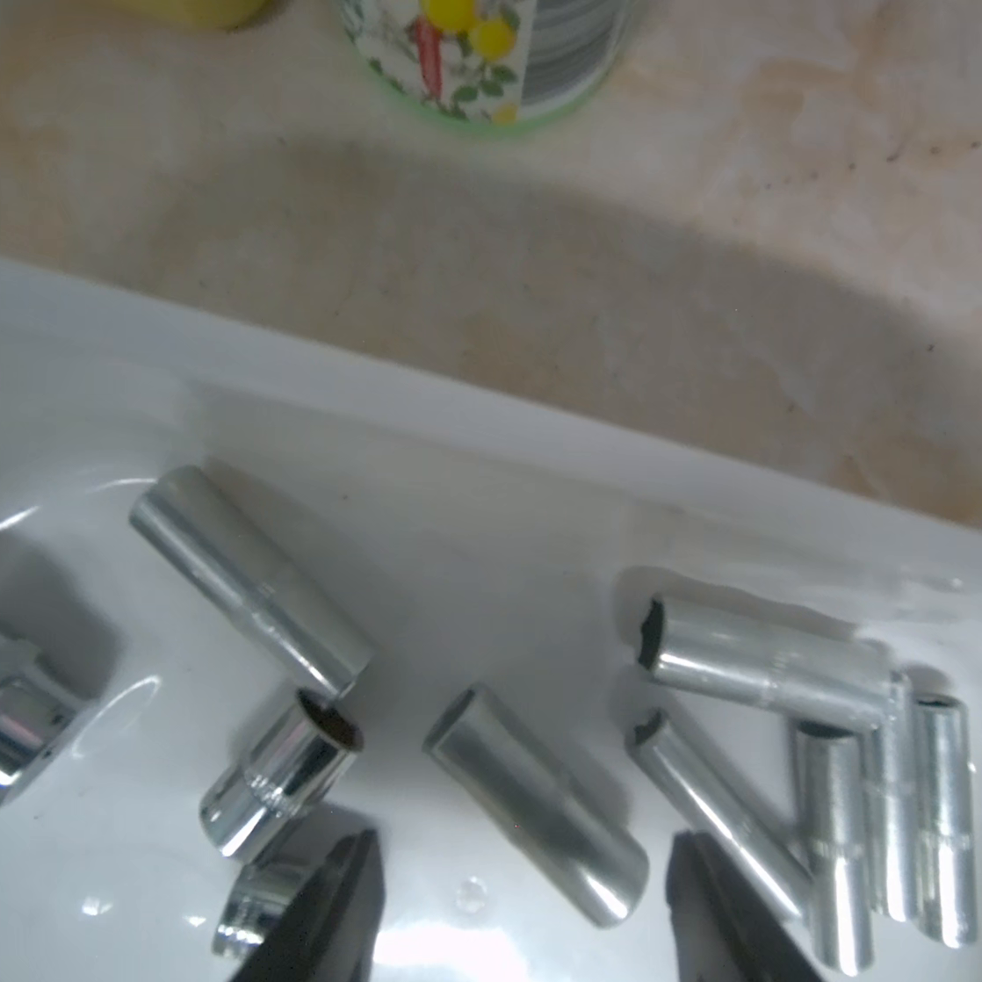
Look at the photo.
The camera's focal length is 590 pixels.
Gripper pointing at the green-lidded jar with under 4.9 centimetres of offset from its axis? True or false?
false
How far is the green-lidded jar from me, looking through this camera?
approx. 10.5 centimetres
